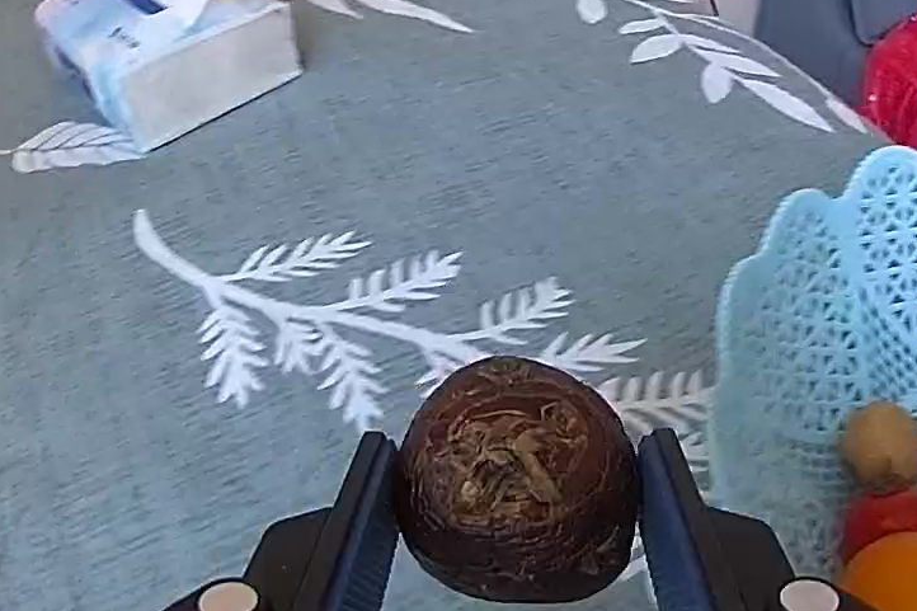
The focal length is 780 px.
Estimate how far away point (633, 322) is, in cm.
26.1
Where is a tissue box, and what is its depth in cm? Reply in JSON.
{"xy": [172, 38], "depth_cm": 30.4}
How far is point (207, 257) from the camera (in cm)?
27.3
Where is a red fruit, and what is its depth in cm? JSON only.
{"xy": [889, 515], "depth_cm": 17.3}
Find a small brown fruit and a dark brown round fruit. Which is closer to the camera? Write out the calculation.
Small brown fruit: pixel (883, 447), depth ≈ 19.1 cm
Dark brown round fruit: pixel (517, 479), depth ≈ 10.8 cm
Comparison: 10.8 < 19.1
Closer to the camera: dark brown round fruit
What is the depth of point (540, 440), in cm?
11.2
